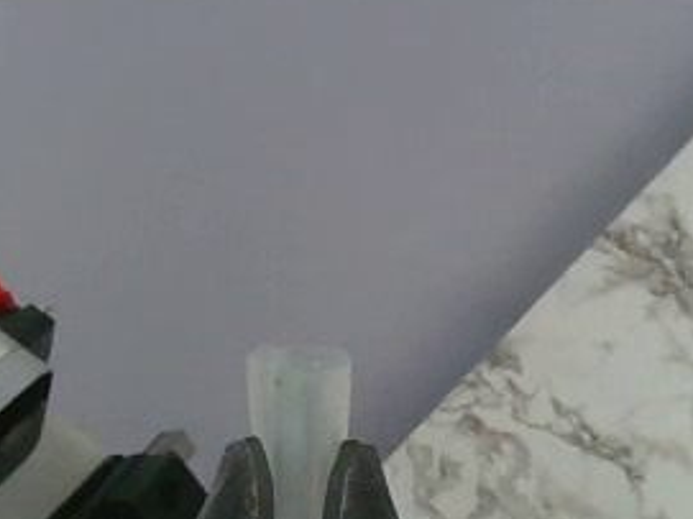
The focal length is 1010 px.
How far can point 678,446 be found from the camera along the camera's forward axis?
0.577 m

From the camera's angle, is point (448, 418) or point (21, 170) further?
point (448, 418)

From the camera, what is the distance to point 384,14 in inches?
25.97

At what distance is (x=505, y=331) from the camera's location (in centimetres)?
78.0

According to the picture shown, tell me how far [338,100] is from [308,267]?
11.6 cm

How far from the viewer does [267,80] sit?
64.5 cm

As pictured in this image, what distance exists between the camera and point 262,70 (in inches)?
25.28

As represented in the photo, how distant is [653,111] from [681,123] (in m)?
0.030

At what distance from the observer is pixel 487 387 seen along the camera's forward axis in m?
0.714

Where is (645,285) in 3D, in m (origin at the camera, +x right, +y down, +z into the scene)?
(0.202, 0.018, 0.677)

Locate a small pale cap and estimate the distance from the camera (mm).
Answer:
(297, 405), 145 mm

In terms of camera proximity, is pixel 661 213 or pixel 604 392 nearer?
pixel 604 392

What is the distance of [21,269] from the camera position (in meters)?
0.631

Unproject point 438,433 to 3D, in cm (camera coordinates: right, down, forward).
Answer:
(6.6, 12.5, 71.7)

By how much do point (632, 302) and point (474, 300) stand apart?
0.428ft

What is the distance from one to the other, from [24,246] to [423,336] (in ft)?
0.971

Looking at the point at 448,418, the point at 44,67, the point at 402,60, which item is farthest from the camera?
the point at 448,418

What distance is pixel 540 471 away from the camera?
2.074 ft
